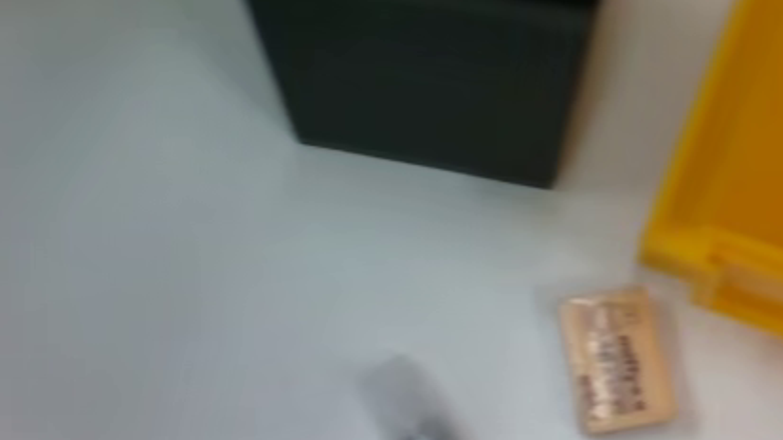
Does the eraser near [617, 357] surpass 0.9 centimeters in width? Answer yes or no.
yes
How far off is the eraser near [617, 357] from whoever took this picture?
0.273 meters
